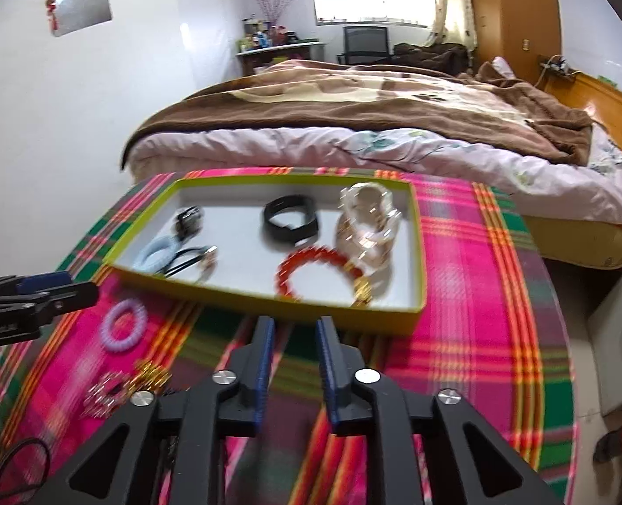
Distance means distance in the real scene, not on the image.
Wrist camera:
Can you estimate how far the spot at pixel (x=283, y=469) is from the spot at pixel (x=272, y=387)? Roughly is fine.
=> Straight line: 6 cm.
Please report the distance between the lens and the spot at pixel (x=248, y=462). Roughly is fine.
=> It's 12 cm away.
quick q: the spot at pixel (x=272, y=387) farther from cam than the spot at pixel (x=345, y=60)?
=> no
